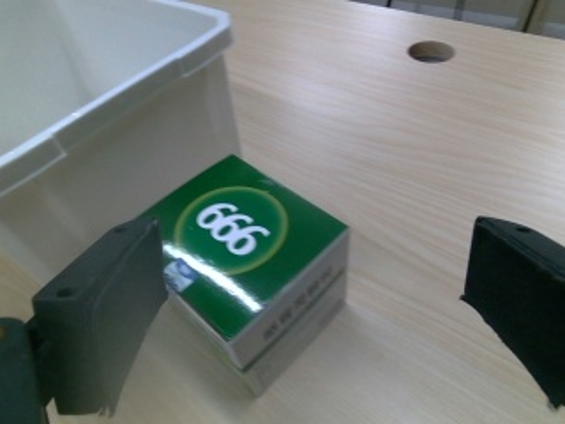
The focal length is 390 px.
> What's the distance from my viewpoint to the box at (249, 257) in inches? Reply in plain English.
I'd say 6.7 in.
